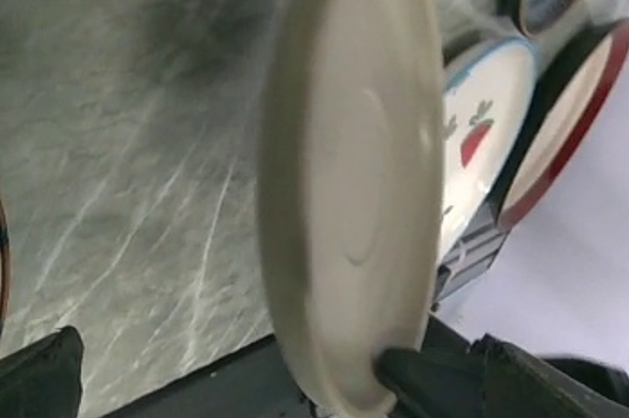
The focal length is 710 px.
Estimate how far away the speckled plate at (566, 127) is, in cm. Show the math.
Physical size ≈ 19.8 cm
Edges: (497, 222), (611, 23)
Size in pixels = sqrt((611 - 497)^2 + (222 - 23)^2) = 229 px
Depth = focal length * physical size / size in pixels = 710 * 19.8 / 229 = 61.4 cm
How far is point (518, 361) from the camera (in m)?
0.13
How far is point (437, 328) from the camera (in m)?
0.52
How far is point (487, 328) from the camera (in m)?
0.82
